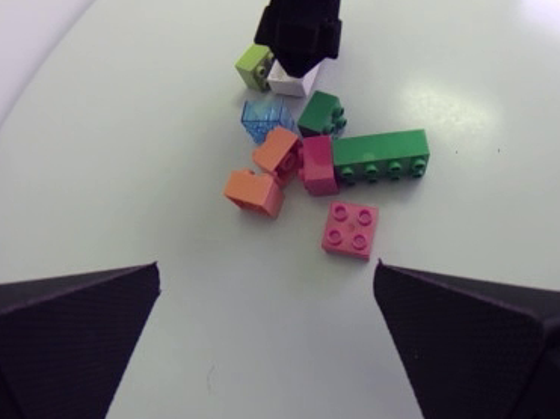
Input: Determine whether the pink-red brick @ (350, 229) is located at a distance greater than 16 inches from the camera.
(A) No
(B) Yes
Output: A
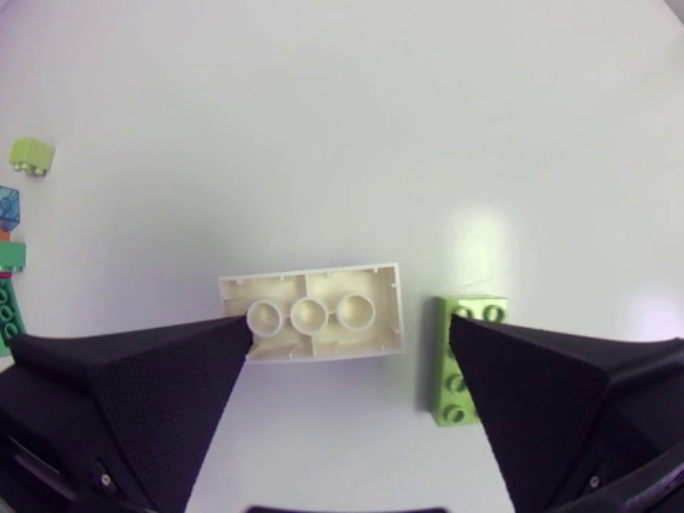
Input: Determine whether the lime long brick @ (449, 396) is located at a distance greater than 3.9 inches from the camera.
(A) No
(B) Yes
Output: B
